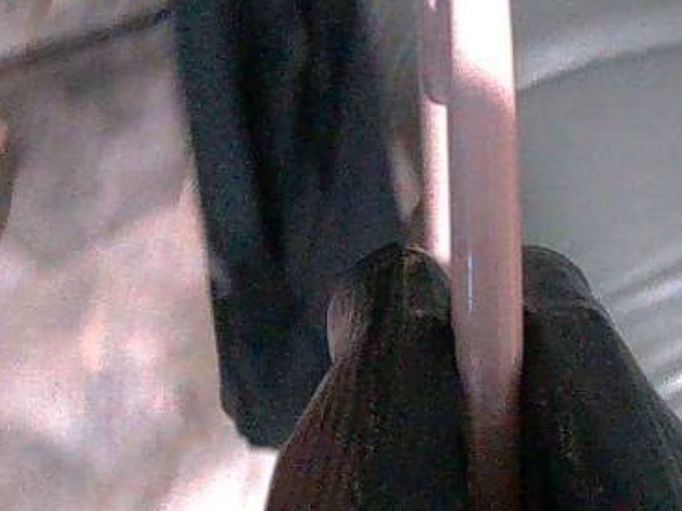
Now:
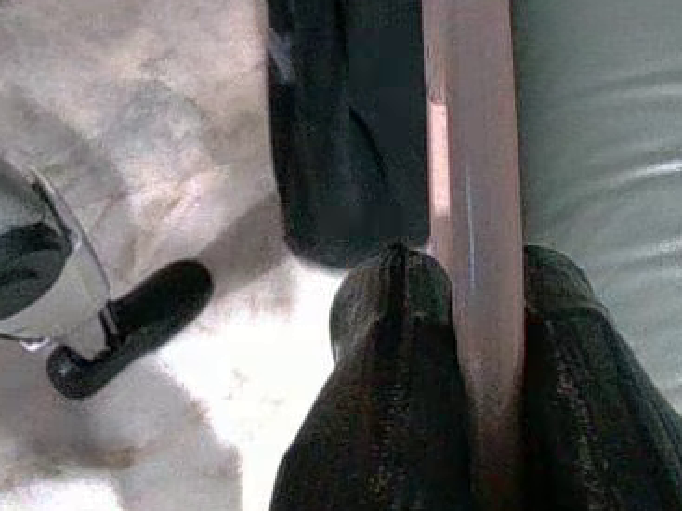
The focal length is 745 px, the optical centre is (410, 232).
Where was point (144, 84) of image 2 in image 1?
[107, 367]
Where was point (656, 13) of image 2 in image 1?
[631, 212]
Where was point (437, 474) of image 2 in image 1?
on the gripper
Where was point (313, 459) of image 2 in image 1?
on the gripper
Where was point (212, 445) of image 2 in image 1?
out of view
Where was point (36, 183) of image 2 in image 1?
out of view
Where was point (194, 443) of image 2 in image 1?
out of view
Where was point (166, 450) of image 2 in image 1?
out of view
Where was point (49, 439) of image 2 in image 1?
out of view
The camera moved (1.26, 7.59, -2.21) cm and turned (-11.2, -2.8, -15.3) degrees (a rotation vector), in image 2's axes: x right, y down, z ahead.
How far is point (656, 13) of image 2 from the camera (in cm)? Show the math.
In image 1: (631, 212)
Lens distortion: small
With the camera's turn undone = (631, 212) rotated by (11.2, 2.8, 15.3) degrees = (692, 131)
Disparity in y = 131 − 13 = 118 px
Pixels from centre = 131 − 232 = -101 px
Depth = (focal length × move down − pixels from centre × move ahead) ÷ disparity = (745 × 7.59 − (-101) × (-2.21)) ÷ 118 = (5654.55 − 223.21) ÷ 118 = 5431.34 ÷ 118 = 46.0 cm
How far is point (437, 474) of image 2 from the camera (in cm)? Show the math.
In image 1: it moves with the camera, so can't triangulate
Depth ≈ 6.0 cm
